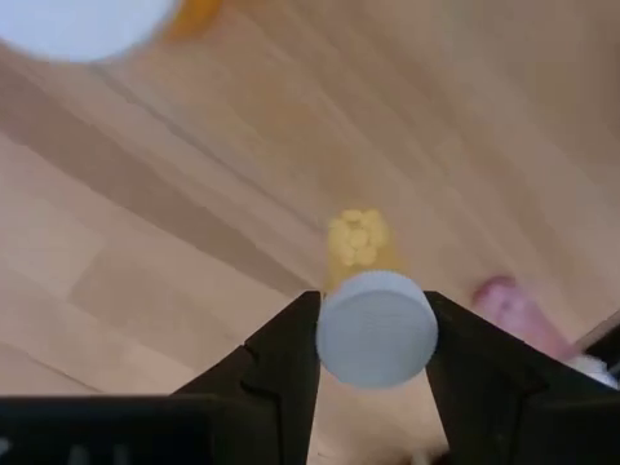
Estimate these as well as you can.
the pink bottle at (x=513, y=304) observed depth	17.7 centimetres
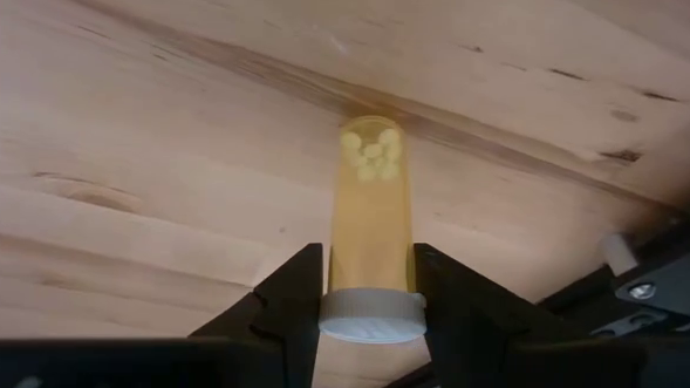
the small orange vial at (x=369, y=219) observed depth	9.9 centimetres
